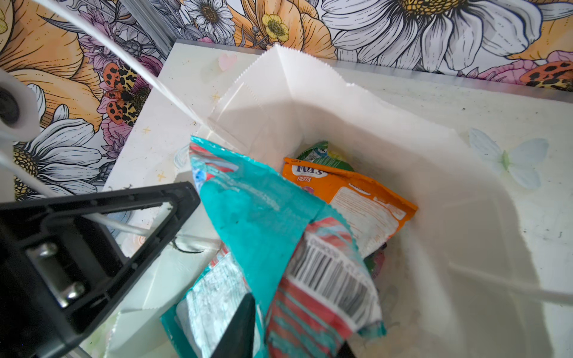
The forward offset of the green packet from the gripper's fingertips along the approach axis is 6.7 in.
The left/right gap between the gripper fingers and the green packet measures 1.7 in to the right.
